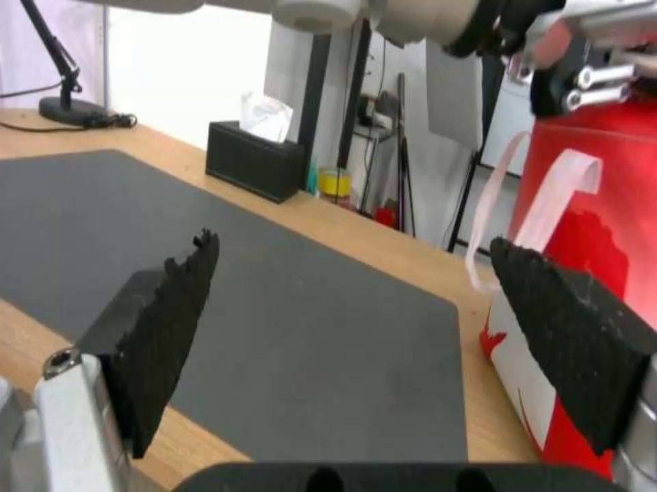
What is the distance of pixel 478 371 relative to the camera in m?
0.46

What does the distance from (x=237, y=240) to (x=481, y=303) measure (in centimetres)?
45.0

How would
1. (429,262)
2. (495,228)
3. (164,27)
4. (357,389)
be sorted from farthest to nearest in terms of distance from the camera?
(495,228) > (164,27) > (429,262) > (357,389)

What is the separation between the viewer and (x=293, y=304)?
466mm

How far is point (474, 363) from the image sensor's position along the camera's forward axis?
0.47 m

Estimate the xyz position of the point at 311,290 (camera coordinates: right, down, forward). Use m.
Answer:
(-0.025, 0.050, 0.500)

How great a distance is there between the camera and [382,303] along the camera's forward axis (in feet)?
1.72

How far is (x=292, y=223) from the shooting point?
68.9cm

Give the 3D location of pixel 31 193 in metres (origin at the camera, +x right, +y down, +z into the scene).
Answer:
(-0.463, -0.061, 0.519)

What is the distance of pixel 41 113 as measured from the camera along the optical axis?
0.85 meters

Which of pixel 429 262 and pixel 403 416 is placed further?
pixel 429 262

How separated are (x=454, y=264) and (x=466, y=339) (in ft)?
0.81

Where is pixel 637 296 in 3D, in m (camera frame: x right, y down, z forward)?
(0.232, 0.028, 0.247)

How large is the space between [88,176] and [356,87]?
1.18m

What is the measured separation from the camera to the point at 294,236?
0.63 meters

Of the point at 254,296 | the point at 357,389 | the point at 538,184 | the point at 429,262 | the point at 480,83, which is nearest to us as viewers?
the point at 538,184

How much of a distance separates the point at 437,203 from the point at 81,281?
296.1 centimetres

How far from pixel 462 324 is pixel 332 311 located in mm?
225

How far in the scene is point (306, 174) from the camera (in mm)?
1048

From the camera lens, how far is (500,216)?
283.2 cm

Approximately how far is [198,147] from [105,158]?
1.021 ft

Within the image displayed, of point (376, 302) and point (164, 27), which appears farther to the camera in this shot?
point (164, 27)

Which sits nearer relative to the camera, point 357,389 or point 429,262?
point 357,389
